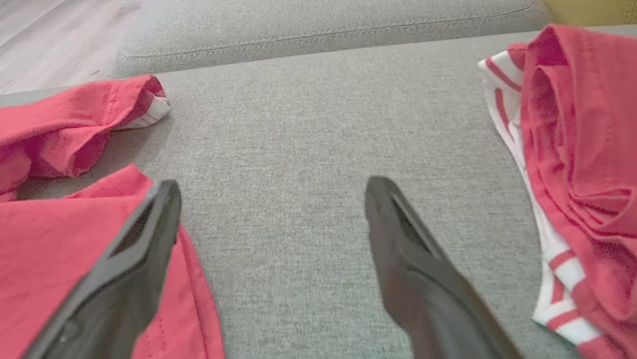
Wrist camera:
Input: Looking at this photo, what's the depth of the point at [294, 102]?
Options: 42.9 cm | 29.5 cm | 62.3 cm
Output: 29.5 cm
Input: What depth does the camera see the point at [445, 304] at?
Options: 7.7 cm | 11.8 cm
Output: 7.7 cm
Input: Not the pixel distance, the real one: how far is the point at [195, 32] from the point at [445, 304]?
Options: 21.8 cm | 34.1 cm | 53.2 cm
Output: 53.2 cm
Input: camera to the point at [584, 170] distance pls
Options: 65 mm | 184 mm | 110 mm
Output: 184 mm
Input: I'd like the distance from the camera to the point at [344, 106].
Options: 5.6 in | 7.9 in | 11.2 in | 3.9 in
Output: 11.2 in
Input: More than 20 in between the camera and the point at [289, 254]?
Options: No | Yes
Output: No
